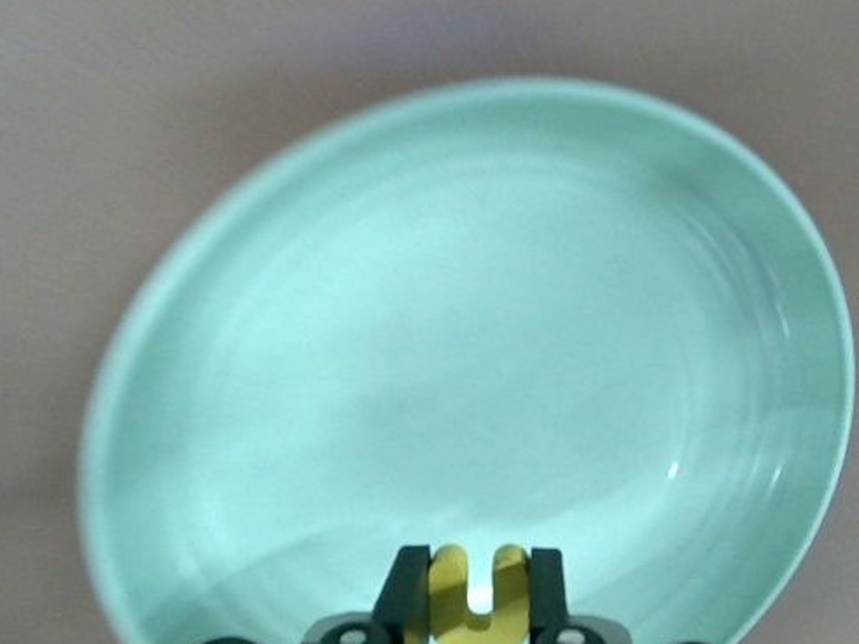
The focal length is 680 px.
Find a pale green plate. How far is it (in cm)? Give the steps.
Pixel: (529, 314)
Endpoints: (98, 379), (851, 360)
Apparent size = √((851 − 98)² + (379 − 360)²) = 753 px
Real size ≈ 18.6 cm
Distance = focal length × real size ÷ apparent size = 680 × 18.6 ÷ 753 = 16.8 cm
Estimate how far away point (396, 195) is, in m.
0.157
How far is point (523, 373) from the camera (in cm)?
18.7
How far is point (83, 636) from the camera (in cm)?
17.9
